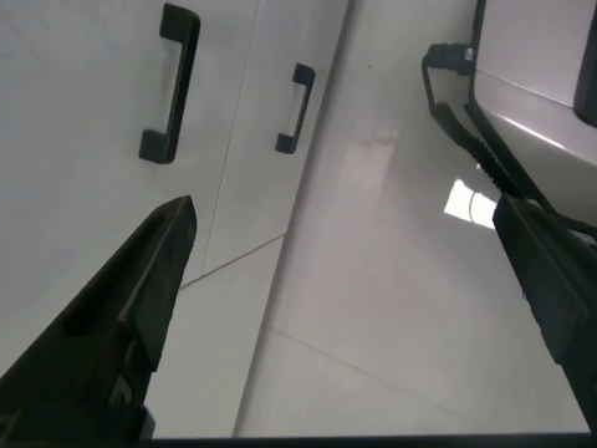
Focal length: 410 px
Input: Quick one: depth of the spot at (98, 123)?
Options: 26.3 cm | 16.3 cm
Output: 26.3 cm
Input: For the log: distance between the spot at (307, 336) and the spot at (379, 403)?
Options: 18.1 cm | 9.6 cm | 34.1 cm
Output: 18.1 cm
Input: How far away from the viewer does the spot at (464, 401) sit?
Options: 67.9 cm | 122.1 cm | 37.7 cm | 219.6 cm
Output: 67.9 cm
Input: Based on this photo, what's the distance between the spot at (567, 66) and the spot at (340, 298)?
Options: 86.2 cm | 264.6 cm | 49.2 cm | 151.0 cm
Output: 49.2 cm
